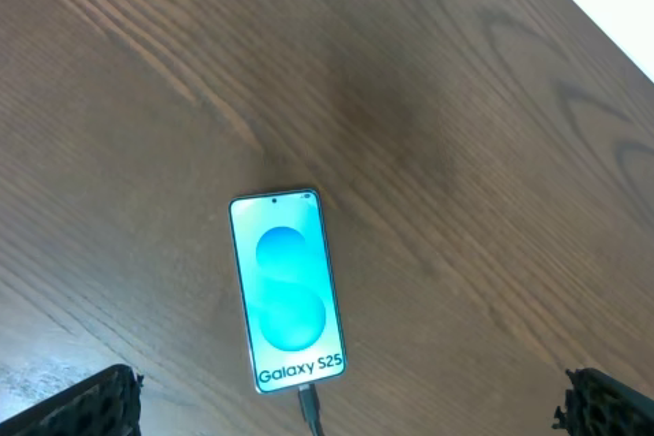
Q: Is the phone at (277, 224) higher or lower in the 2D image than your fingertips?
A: Higher
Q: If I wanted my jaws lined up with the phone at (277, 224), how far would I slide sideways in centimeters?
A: Left 5.7 cm
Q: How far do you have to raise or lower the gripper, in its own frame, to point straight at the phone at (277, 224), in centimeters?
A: Down 6.8 cm
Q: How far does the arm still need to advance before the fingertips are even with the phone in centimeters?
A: 23.6 cm
